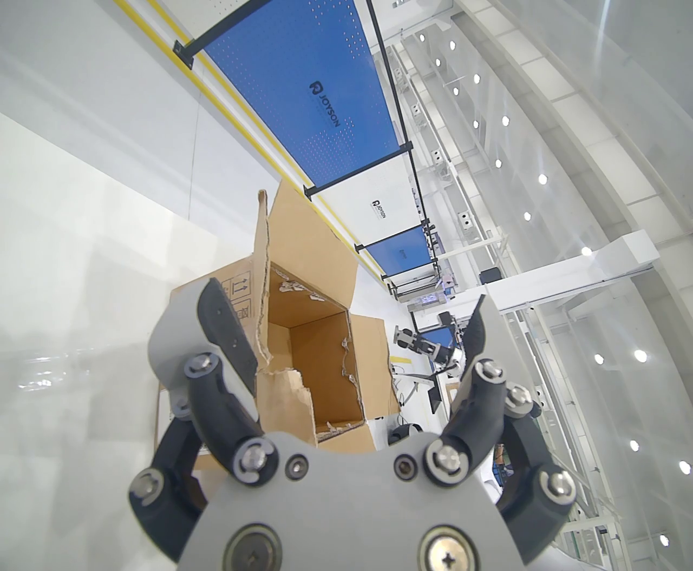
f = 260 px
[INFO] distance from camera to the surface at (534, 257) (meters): 7.05
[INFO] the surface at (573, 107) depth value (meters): 5.85
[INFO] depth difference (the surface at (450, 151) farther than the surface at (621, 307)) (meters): 2.31
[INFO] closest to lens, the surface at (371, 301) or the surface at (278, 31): surface at (278, 31)
